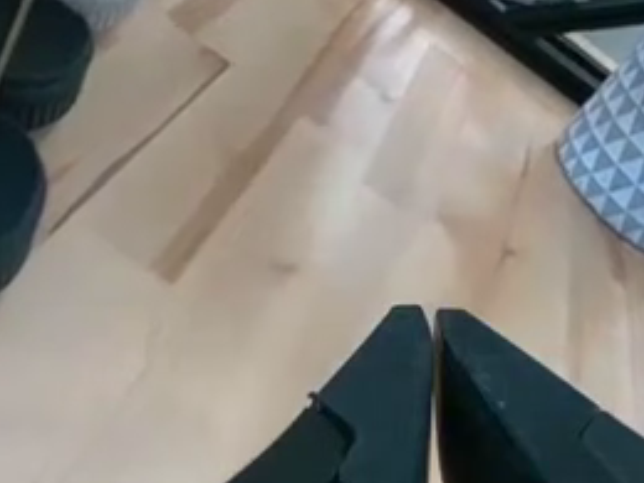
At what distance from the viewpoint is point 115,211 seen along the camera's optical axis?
320 millimetres

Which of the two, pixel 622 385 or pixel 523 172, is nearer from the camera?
pixel 622 385

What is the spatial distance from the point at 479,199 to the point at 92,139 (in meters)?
0.26

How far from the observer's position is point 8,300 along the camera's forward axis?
269 millimetres

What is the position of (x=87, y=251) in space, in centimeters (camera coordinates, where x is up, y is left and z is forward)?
(-0.3, 8.6, 30.0)

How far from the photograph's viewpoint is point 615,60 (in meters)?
0.74

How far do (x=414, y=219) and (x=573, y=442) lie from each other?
38.0 cm

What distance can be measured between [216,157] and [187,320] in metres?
0.10

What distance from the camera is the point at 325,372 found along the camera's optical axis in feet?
1.09

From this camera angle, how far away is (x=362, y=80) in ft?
1.69

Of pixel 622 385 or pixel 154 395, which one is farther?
pixel 622 385

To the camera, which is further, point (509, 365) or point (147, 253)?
point (147, 253)

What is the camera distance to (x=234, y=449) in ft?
0.93

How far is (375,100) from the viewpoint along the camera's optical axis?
0.51 metres

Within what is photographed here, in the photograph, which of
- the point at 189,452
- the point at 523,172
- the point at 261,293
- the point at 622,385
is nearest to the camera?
the point at 189,452

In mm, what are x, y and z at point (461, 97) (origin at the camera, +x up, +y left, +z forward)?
(107, -104, 589)

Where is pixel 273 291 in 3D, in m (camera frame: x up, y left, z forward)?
(-0.021, 0.020, 0.343)

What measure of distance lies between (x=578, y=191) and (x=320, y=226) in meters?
0.28

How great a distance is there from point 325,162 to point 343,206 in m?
0.03

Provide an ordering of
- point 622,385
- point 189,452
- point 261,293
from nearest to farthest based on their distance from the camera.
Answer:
1. point 189,452
2. point 261,293
3. point 622,385

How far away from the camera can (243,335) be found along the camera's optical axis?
0.32 metres

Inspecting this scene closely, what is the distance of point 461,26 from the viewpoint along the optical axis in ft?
2.26
